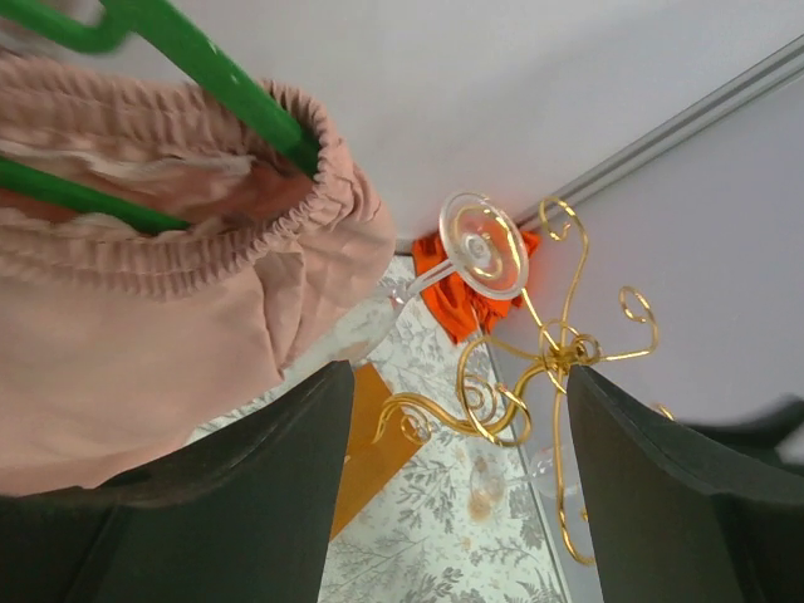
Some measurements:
Question: Estimate the left/right move needed to align the gripper with the rack seen at (555, 356). Tell me briefly.
Answer: Probably 60 mm to the right.

Question: How far must I push the gripper forward so the fingertips line up with the rack seen at (555, 356)? Tell me briefly.
Answer: The rack seen at (555, 356): 131 mm.

